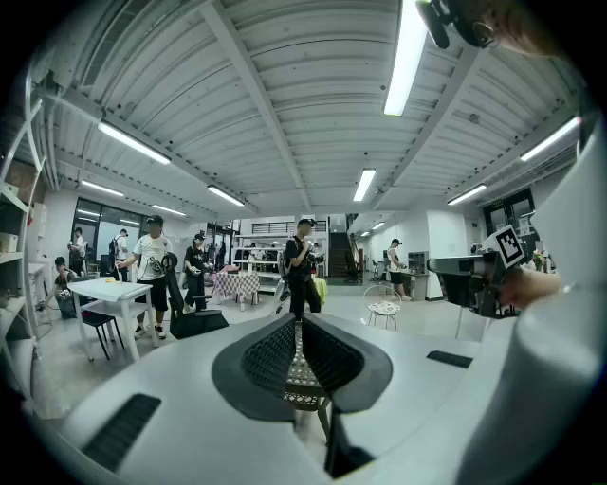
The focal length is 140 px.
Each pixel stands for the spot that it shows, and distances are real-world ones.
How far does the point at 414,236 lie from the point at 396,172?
230.2cm

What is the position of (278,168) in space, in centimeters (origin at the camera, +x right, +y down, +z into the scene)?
(-42.0, -146.9, 260.7)

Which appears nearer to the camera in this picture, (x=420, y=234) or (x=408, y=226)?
(x=420, y=234)

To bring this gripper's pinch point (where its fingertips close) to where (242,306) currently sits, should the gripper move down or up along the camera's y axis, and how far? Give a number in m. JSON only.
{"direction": "down", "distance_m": 1.290}

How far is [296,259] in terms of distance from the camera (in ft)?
6.125

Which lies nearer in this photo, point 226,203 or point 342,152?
point 342,152

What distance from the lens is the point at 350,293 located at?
14.017 feet

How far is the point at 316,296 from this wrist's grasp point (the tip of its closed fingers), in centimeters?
208.7

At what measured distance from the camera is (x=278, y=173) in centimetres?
280.1

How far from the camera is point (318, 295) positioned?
2073 mm

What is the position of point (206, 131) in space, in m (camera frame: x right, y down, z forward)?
(-1.330, -1.593, 1.507)

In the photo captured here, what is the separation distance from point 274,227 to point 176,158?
12.355 ft

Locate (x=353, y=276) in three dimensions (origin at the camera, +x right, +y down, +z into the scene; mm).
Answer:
(1840, 1157, 4684)

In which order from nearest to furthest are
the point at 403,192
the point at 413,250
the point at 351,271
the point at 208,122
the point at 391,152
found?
the point at 208,122
the point at 391,152
the point at 403,192
the point at 413,250
the point at 351,271

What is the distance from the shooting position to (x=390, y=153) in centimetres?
195.8

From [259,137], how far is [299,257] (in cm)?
185.2

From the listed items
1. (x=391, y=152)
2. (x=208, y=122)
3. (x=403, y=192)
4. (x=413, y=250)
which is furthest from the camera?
(x=413, y=250)

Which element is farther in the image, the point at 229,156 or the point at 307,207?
the point at 307,207

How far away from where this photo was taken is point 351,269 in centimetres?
467.2

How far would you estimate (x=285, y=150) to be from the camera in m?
1.881

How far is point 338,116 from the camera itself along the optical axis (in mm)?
1412

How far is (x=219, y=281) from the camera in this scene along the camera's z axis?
9.670ft

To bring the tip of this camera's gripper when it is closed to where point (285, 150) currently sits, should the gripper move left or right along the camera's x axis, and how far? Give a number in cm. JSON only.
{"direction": "left", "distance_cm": 22.2}

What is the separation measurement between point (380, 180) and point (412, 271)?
2.744 m

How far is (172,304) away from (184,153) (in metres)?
2.419

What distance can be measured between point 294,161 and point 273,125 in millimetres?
969

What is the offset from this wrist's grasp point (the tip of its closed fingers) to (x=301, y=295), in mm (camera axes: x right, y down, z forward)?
(10, 652, 1741)
